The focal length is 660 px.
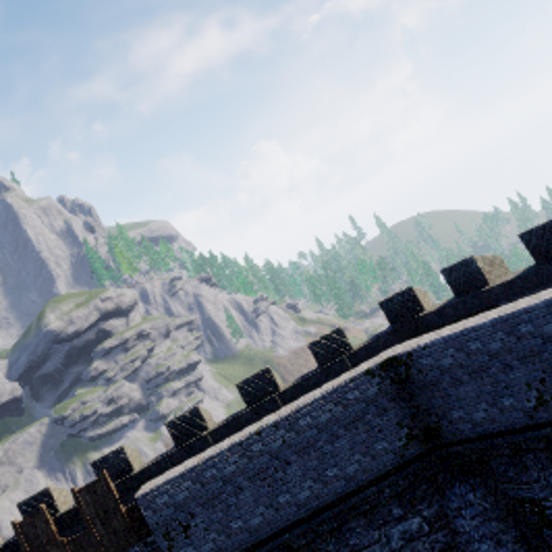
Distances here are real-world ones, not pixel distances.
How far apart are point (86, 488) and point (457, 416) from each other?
10.7 metres

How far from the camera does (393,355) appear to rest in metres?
19.1

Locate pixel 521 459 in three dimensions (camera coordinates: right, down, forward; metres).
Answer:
(6.09, 4.37, 18.20)

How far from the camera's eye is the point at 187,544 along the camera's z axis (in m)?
19.7

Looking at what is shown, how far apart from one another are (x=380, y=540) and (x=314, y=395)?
13.9 ft

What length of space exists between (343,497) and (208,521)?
380 cm

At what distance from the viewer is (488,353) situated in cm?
1710

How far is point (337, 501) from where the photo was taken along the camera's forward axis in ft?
63.8

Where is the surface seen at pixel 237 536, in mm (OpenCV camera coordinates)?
(-1167, 6900, 19585)

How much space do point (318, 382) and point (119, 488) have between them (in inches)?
304

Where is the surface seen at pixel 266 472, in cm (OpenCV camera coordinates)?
(-36, 519, 1952)

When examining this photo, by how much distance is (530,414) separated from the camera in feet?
55.8

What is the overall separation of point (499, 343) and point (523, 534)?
5.65 m

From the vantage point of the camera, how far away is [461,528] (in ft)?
62.4

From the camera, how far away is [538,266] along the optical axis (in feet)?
65.2

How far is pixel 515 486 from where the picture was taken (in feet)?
61.4

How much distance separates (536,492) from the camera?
18373 mm

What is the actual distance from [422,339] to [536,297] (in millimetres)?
3590
